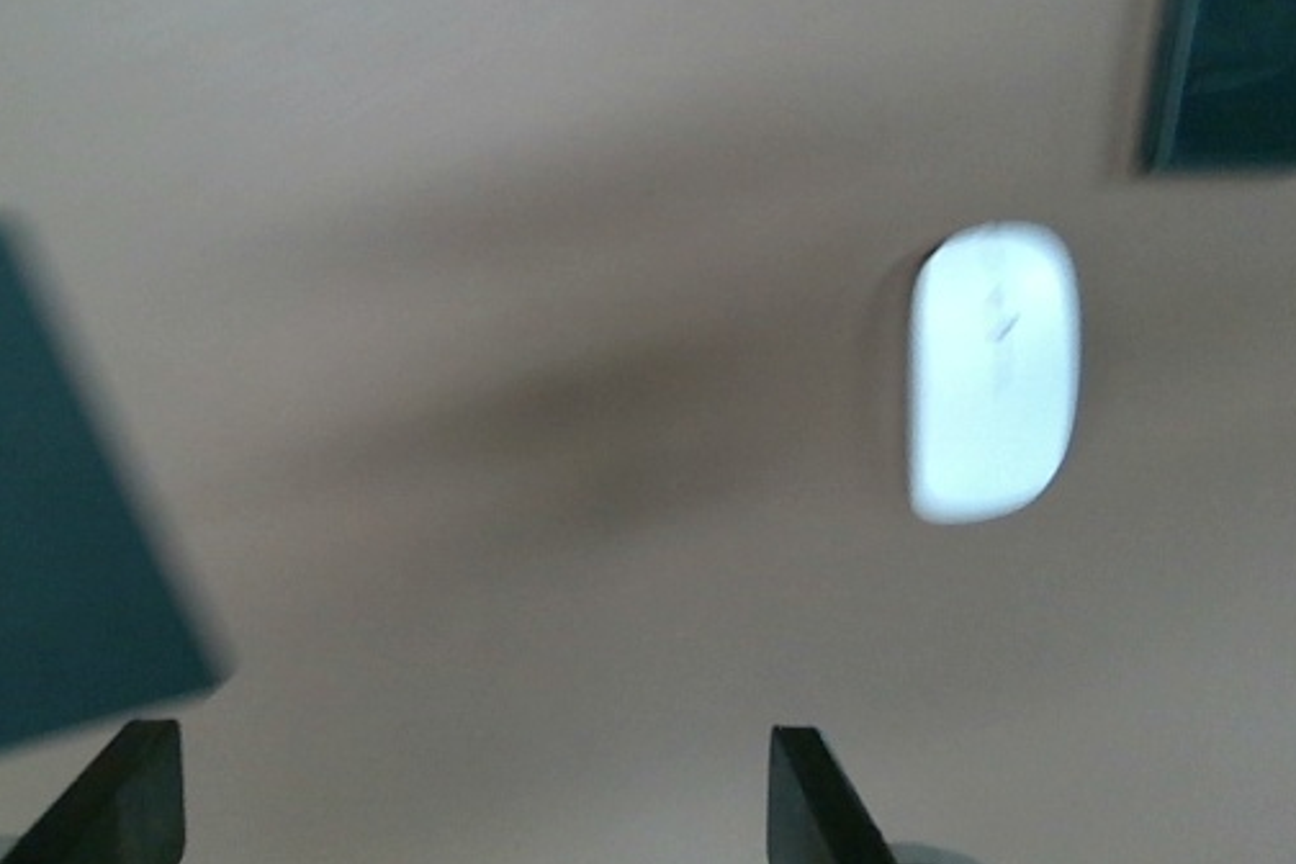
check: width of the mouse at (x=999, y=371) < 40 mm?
No

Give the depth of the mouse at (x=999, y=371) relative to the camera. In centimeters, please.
Roughly 37.3 cm

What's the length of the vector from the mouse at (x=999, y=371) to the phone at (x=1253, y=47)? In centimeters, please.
Roughly 14.2 cm

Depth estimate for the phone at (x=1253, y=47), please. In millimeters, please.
Roughly 349 mm

